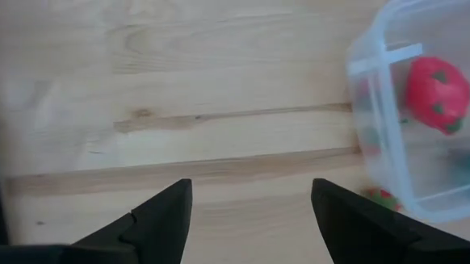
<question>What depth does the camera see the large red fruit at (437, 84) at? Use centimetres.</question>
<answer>22.8 cm.</answer>
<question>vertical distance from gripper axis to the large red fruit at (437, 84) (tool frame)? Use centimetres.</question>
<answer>Up by 3.0 cm.</answer>
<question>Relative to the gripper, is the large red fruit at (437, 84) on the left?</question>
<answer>No.</answer>
